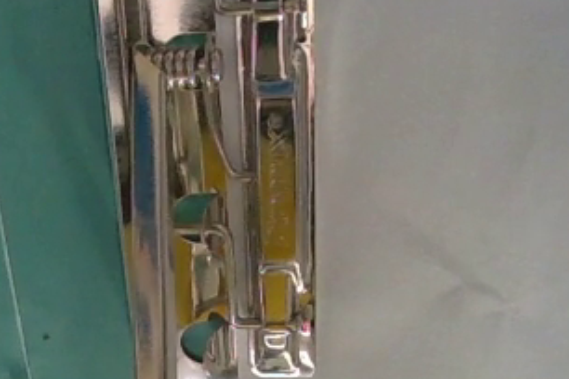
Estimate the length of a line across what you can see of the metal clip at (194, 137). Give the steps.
Actual size ≈ 2.9 cm
Opposite edges: (111, 146), (311, 126)
Apparent size = √((311 - 111)² + (146 - 126)²) = 201 px
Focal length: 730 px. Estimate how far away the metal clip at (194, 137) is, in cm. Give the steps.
Distance from the camera = focal length × actual size / apparent size = 730 × 2.9 / 201 = 10.5 cm
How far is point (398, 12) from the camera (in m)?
0.10
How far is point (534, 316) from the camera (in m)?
0.12
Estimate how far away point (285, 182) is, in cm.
11.0
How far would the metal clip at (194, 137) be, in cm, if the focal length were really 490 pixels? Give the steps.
Distance from the camera = focal length × actual size / apparent size = 490 × 2.9 / 201 = 7.1 cm
